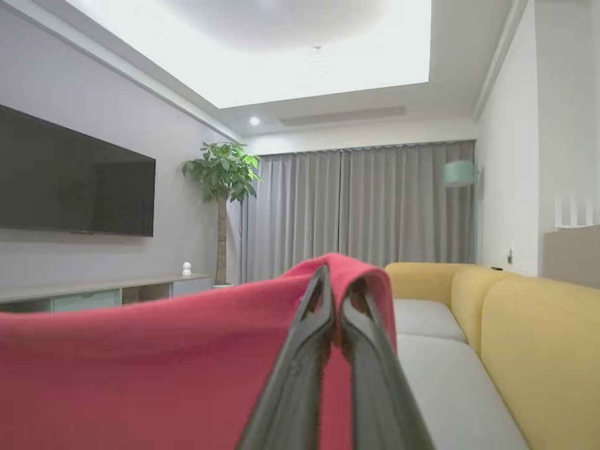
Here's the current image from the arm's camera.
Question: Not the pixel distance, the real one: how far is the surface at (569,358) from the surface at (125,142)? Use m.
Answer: 3.112m

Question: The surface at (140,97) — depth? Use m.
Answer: 2.907m

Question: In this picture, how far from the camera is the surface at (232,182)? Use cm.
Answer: 345.0cm

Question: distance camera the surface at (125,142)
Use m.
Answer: 2.754m

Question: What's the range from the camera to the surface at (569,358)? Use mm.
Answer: 520mm

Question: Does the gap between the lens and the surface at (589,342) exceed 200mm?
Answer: yes

